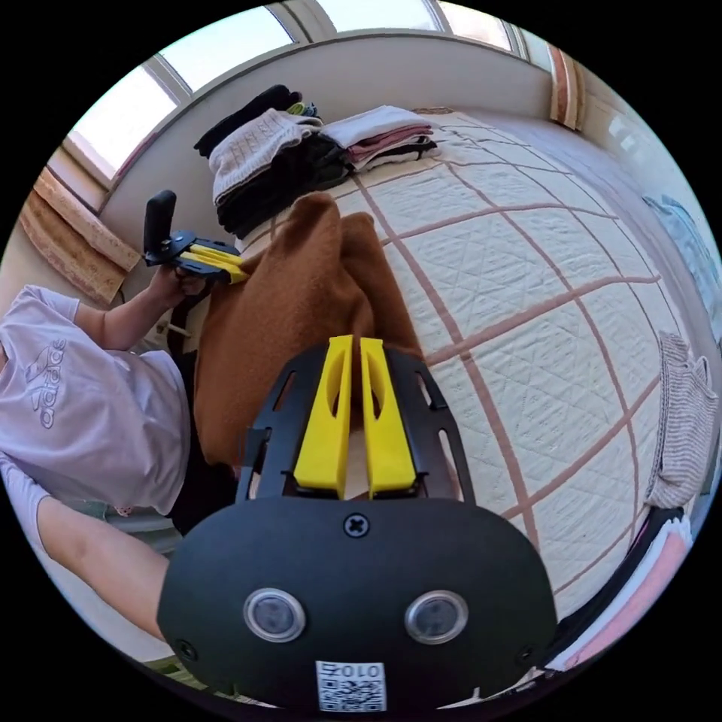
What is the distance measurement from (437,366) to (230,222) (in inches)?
18.83

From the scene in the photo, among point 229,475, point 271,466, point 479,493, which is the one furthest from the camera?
point 229,475

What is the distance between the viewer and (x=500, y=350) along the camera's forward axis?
0.626 feet

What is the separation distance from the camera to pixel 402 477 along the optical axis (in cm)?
6.2

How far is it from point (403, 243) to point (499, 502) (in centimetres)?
32.5

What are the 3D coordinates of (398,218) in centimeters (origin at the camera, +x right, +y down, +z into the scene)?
(5.6, -22.6, 27.2)

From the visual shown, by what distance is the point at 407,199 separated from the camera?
0.923ft

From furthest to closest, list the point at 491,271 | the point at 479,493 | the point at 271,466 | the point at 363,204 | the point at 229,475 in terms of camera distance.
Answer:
the point at 229,475 → the point at 363,204 → the point at 491,271 → the point at 479,493 → the point at 271,466

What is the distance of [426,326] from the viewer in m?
0.21

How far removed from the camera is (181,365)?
407mm

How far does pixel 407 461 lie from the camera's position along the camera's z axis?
0.07 m

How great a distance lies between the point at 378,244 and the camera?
230 mm

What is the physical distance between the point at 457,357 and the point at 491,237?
7.59 inches

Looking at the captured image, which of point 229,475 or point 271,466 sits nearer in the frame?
point 271,466

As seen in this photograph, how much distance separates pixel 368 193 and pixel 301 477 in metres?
0.43

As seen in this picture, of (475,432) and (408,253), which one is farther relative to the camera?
(408,253)

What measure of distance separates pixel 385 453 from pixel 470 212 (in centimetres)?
35.9

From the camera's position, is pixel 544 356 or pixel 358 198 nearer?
pixel 544 356

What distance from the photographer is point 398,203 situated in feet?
0.93

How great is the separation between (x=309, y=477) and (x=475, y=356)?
0.20m

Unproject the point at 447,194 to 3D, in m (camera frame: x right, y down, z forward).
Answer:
(0.147, -0.291, 0.267)

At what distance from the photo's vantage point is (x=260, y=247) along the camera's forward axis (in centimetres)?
33.3

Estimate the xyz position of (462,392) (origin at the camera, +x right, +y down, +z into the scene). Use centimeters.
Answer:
(9.9, 2.5, 19.0)
